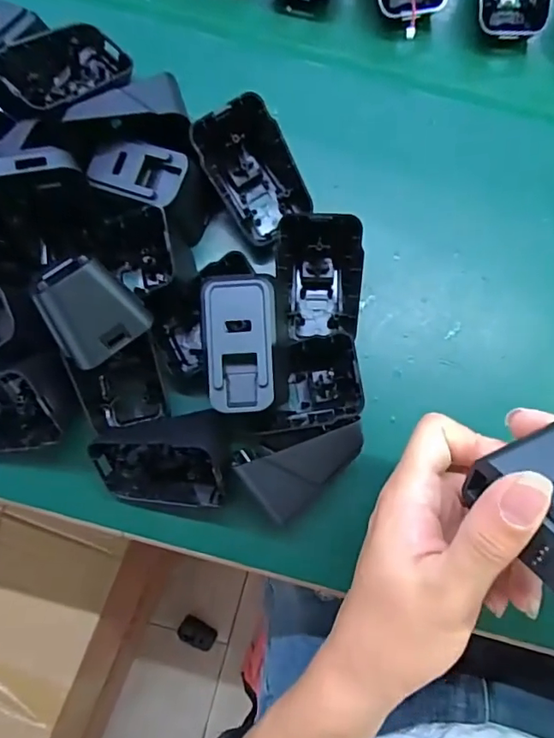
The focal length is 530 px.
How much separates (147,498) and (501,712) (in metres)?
0.288

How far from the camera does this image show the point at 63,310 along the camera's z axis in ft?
0.789

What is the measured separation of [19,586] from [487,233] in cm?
61.2

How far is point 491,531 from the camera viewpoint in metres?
0.175

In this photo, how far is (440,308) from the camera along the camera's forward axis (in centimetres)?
30.5

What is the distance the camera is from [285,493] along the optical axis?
257 millimetres

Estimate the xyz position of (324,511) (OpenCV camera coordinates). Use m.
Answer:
(0.027, 0.081, 0.288)

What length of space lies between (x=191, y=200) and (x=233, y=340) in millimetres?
92

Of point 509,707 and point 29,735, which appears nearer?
point 509,707

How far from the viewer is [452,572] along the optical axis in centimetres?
18.4

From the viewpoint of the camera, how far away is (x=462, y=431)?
0.740ft

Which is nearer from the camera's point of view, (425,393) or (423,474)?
(423,474)

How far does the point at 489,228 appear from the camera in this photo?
318mm

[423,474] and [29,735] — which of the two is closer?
[423,474]

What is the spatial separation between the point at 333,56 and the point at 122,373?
0.774 feet

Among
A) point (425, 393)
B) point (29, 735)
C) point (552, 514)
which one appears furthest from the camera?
point (29, 735)

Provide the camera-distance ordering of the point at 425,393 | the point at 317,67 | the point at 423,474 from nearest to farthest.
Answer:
the point at 423,474
the point at 425,393
the point at 317,67

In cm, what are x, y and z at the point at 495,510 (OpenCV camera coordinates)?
(7.6, 4.9, 17.4)

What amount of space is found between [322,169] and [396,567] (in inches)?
9.05

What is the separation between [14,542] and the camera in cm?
60.5

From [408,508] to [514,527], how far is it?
0.045 meters

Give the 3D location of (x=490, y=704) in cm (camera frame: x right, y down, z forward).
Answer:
(15.0, 23.5, 34.1)

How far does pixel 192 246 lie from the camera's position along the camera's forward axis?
0.315 meters
